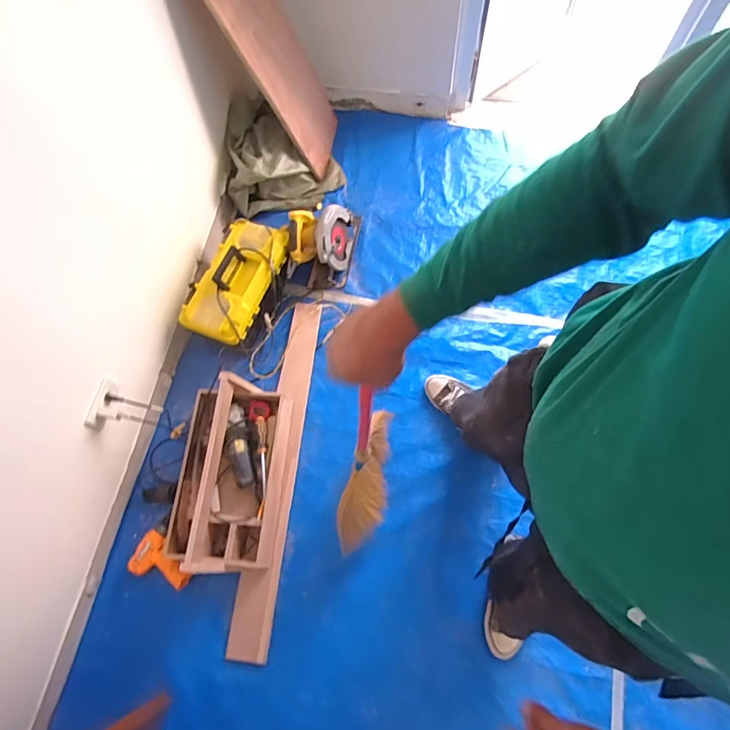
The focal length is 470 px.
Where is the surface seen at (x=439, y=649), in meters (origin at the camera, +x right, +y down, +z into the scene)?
(0.188, 0.724, 1.195)

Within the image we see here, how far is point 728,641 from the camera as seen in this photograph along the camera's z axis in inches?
9.32

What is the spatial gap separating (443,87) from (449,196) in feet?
1.337

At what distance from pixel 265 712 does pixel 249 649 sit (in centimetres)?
22.1

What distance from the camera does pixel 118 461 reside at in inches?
51.67

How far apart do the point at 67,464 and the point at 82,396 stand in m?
0.184

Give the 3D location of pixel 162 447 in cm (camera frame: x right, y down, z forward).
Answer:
(-59.1, 24.0, 137.3)

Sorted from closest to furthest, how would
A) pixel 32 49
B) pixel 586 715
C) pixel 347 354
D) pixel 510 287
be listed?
pixel 510 287 → pixel 347 354 → pixel 586 715 → pixel 32 49

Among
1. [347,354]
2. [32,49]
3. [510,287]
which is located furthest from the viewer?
[32,49]

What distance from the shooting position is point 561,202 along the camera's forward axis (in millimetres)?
360

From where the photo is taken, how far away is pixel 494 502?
1.313 metres

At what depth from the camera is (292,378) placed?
4.599ft

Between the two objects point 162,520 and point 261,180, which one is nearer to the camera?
point 162,520

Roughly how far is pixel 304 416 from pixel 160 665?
0.723 m

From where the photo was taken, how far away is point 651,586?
272 mm

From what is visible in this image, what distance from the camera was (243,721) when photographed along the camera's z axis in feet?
3.919

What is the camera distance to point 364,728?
3.911ft

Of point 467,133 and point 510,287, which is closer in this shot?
point 510,287

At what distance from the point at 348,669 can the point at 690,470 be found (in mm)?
1239

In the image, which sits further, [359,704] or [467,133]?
[467,133]

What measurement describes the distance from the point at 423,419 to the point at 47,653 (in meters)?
1.093

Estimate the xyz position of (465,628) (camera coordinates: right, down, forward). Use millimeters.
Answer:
(260, 679, 1213)

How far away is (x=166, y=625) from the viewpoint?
1.231 m
